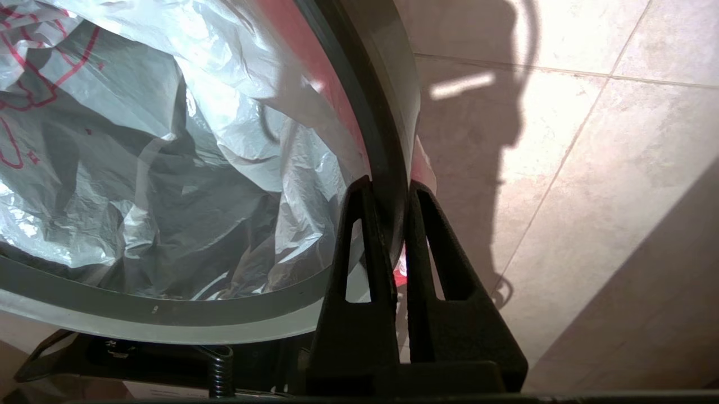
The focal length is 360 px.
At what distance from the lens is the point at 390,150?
0.103 m

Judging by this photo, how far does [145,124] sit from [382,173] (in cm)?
18.4

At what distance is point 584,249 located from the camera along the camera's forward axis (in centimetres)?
54.9

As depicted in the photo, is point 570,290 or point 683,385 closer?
point 570,290

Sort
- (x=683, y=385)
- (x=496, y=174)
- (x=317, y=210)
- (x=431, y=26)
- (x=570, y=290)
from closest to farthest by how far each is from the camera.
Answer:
(x=317, y=210)
(x=431, y=26)
(x=496, y=174)
(x=570, y=290)
(x=683, y=385)

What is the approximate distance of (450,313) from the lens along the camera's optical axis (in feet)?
0.265

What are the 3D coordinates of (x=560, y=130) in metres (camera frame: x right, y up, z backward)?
(0.241, 0.089, -0.433)

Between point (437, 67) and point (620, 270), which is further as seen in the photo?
point (620, 270)

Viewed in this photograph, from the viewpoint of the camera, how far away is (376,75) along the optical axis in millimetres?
91

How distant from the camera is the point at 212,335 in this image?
0.655 ft

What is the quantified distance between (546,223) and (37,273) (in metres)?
0.552

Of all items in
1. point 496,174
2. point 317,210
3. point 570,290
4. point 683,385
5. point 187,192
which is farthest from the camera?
point 683,385

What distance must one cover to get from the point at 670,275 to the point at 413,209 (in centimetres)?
67.6

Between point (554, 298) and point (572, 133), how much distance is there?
321 mm

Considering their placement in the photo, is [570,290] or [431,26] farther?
[570,290]

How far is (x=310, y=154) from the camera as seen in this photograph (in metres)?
0.172

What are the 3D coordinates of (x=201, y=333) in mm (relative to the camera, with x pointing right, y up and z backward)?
(-87, -71, -200)

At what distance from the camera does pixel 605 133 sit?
437 mm

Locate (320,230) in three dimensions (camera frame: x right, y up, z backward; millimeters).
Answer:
(-19, -13, -177)

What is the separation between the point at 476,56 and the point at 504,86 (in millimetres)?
49

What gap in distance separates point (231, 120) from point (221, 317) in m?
0.112

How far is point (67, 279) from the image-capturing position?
0.210 metres

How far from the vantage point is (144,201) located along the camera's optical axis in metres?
0.220
